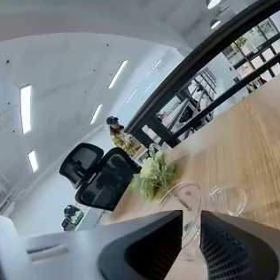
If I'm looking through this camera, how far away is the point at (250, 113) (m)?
0.278 m

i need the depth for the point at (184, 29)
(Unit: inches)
188.5 in

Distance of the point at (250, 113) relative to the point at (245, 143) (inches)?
5.1 in

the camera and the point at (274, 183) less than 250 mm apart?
yep

